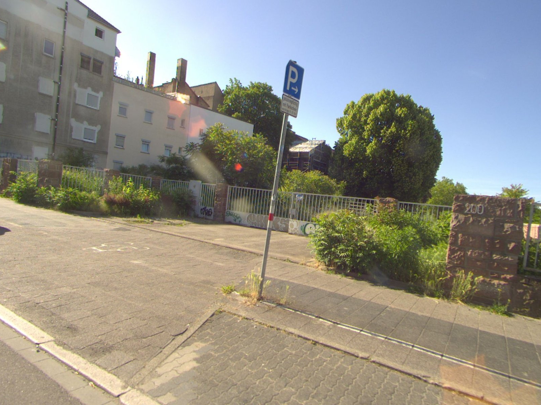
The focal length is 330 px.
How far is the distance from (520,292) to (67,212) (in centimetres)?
1387

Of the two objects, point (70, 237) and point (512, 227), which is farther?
point (70, 237)

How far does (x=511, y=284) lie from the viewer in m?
5.31

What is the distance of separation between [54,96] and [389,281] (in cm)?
3937

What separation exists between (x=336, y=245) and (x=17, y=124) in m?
37.0

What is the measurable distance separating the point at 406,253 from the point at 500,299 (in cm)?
161

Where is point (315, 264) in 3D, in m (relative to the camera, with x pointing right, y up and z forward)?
(1.03, -1.37, 7.58)

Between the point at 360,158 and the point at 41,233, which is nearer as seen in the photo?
the point at 41,233

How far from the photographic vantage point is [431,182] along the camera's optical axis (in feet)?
162

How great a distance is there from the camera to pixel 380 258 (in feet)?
21.2

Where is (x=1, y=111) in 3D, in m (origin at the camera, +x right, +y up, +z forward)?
(-24.68, 8.05, 31.66)

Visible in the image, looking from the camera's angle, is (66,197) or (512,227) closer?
(512,227)

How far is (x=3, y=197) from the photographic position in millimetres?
15573

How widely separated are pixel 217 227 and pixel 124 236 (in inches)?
176

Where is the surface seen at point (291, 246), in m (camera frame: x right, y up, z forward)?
(0.66, -1.29, 10.16)

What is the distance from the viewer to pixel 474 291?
5548 mm

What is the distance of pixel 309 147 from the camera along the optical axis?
68812 millimetres

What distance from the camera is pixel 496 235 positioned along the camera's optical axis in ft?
17.8

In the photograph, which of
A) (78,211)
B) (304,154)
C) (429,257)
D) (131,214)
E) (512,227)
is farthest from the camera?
(304,154)

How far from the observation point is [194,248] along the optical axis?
8.32 metres

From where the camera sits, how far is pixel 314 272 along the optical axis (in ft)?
22.5

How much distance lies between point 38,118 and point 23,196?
2464 cm

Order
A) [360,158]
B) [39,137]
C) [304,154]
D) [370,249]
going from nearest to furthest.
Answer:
1. [370,249]
2. [39,137]
3. [360,158]
4. [304,154]
